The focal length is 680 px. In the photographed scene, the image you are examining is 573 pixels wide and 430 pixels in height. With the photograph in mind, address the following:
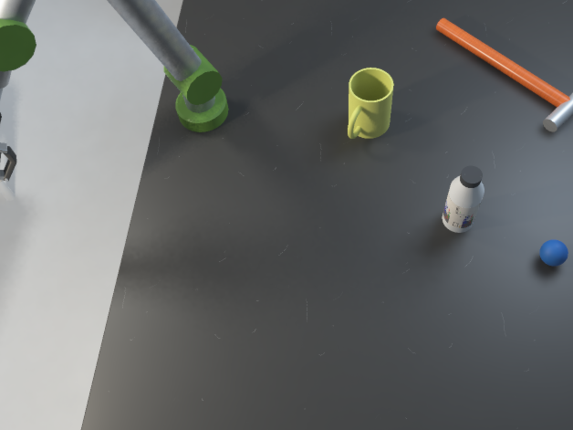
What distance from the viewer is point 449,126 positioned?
1173 millimetres

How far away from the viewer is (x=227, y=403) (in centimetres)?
97.0

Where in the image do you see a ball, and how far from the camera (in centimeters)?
[554,253], 100.6 centimeters

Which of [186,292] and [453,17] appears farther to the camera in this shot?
[453,17]

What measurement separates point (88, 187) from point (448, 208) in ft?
4.26

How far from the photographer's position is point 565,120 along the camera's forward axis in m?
1.14

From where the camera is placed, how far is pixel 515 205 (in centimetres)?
109.0

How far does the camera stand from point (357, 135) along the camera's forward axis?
1.15 meters

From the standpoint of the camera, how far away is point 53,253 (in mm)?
1921

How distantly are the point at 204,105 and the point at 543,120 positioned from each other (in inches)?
22.68

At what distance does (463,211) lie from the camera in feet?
3.33

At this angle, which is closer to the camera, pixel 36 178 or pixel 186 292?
pixel 186 292

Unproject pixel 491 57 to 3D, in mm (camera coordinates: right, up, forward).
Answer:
(366, 282, 1212)

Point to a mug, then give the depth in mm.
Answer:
(369, 112), 1109 mm

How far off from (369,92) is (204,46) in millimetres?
349

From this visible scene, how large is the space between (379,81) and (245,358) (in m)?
0.51

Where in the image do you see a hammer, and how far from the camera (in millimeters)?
(523,77), 1184 millimeters

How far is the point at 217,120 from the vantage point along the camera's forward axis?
3.900ft

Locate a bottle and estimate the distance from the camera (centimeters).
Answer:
(463, 200), 99.2 centimeters

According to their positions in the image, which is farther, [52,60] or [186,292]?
[52,60]

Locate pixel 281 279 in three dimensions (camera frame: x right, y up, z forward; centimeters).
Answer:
(-0.8, -10.1, 105.6)
